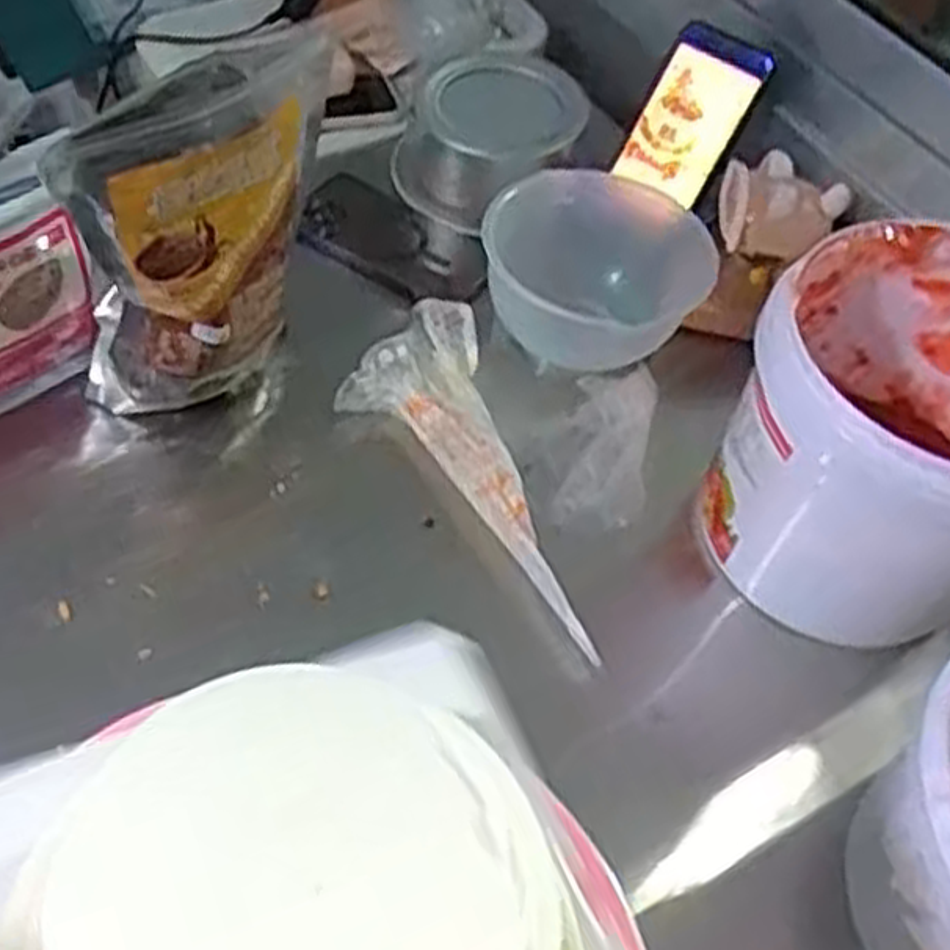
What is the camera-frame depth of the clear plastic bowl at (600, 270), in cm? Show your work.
Edge pixels: (487, 267), (719, 267)
True span parallel to the image plane ≈ 16.8 cm
Span in the image = 719 - 487 = 232 px
Focal length ≈ 1170 px
Depth = focal length · true span / span in the image = 1170 · 16.8 / 232 = 84.7 cm
